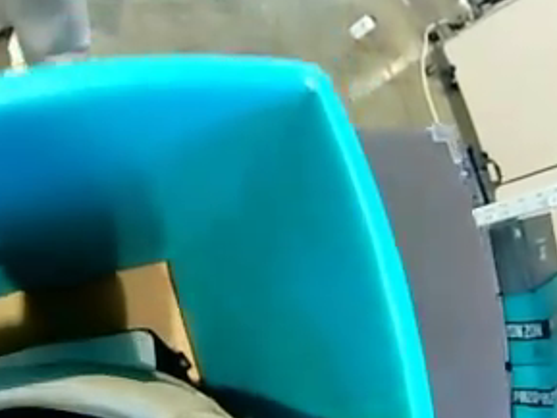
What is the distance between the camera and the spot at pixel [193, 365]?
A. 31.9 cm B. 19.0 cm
B. 19.0 cm
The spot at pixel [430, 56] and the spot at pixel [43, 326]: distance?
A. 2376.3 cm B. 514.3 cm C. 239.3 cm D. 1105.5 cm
C. 239.3 cm
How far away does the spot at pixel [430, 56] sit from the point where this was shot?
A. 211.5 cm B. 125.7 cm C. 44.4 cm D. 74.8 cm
A. 211.5 cm
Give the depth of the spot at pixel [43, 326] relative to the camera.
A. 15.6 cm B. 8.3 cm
A. 15.6 cm
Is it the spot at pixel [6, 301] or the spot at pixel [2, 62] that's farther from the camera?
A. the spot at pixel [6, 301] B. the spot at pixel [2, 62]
B. the spot at pixel [2, 62]
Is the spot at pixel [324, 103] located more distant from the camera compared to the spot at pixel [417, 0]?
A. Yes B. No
B. No
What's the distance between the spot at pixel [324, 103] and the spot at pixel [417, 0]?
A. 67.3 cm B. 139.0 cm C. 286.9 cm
C. 286.9 cm
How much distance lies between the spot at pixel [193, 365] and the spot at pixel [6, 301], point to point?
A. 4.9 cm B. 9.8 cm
B. 9.8 cm
